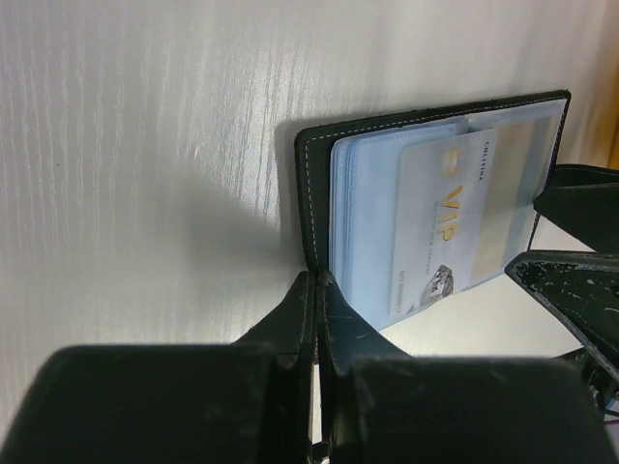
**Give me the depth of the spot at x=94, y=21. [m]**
0.091

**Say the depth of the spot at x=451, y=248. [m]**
0.180

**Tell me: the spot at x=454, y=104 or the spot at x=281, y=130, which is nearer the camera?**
spot at x=281, y=130

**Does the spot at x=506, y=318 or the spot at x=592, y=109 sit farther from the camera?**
spot at x=506, y=318

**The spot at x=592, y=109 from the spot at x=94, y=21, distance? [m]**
0.240

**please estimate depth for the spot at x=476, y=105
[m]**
0.160

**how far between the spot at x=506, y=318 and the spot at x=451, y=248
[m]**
0.116

